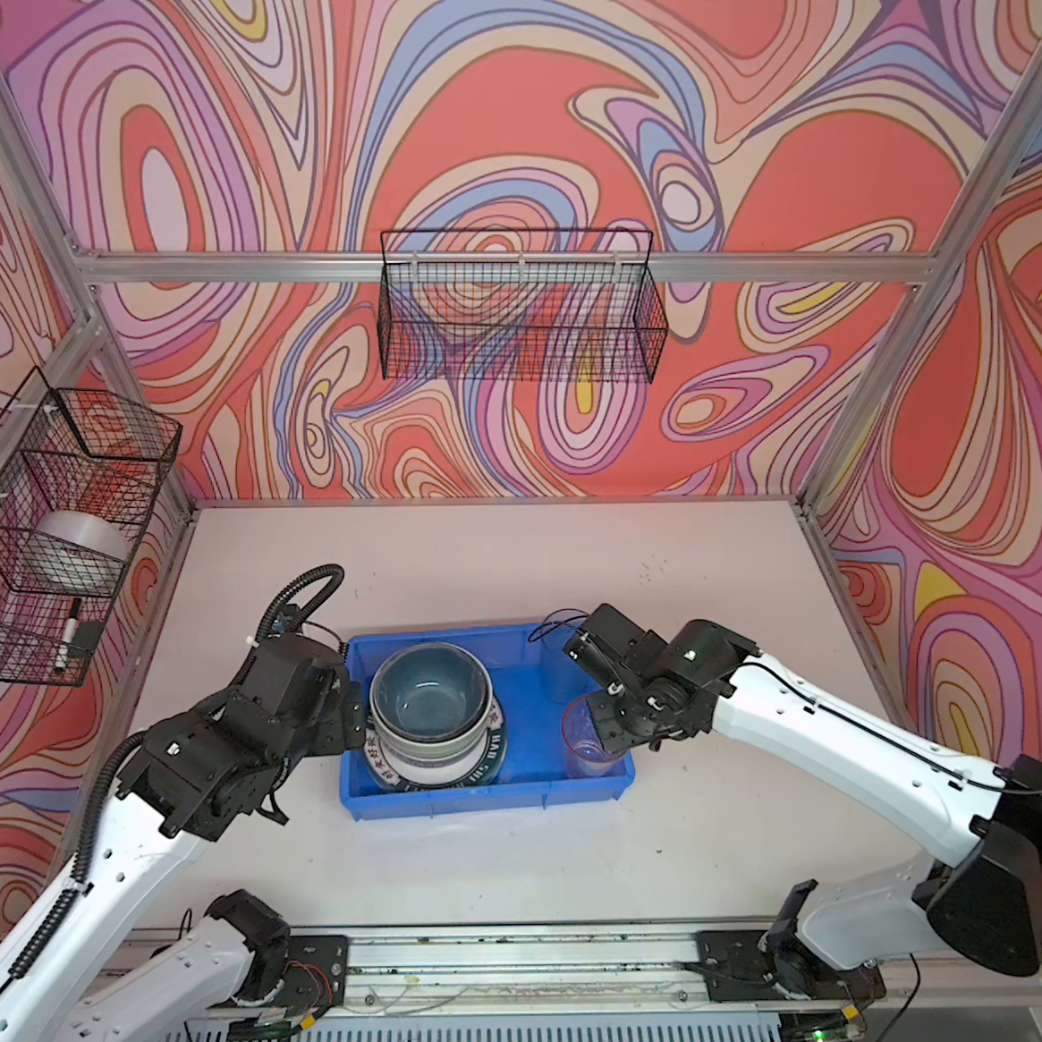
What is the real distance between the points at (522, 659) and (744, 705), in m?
0.511
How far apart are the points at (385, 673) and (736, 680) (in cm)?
45.9
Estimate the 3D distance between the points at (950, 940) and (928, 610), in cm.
63.9
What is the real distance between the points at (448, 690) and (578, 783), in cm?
20.6
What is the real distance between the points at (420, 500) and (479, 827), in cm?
64.2
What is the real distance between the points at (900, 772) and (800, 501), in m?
0.953
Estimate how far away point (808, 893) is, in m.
0.670
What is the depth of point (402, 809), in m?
0.824
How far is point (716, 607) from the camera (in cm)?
110.0
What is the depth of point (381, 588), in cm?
111.0
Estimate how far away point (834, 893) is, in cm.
62.0
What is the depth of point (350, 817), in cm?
82.4
